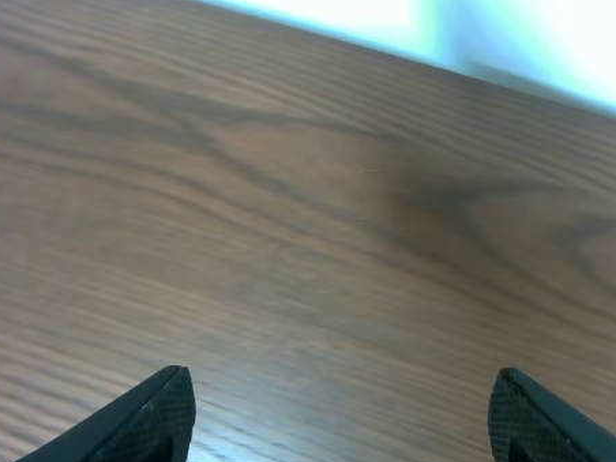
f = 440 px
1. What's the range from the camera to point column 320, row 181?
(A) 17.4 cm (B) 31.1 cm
B
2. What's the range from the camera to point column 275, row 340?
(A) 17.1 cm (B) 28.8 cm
B
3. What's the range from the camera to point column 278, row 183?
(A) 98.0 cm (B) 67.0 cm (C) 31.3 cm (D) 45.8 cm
C
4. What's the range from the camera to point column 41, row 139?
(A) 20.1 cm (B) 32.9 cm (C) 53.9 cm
B
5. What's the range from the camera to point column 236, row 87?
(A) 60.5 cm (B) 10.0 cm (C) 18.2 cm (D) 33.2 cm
D
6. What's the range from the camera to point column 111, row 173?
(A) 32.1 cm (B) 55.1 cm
A
